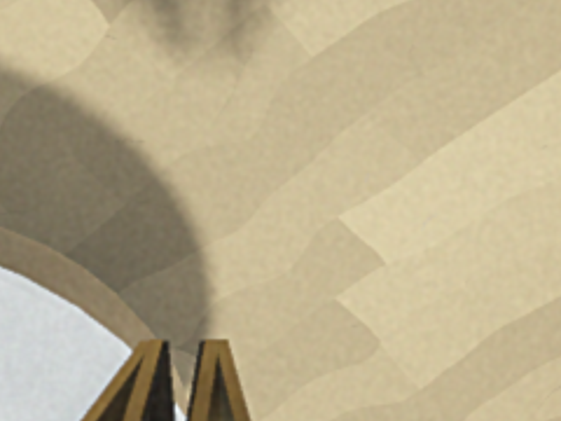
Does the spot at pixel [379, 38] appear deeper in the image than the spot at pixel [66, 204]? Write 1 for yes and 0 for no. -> 0
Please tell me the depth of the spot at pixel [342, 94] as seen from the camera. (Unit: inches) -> 6.6 inches
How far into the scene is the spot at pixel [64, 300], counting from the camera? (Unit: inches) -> 5.6 inches
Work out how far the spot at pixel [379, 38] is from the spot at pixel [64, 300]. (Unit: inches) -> 3.7 inches
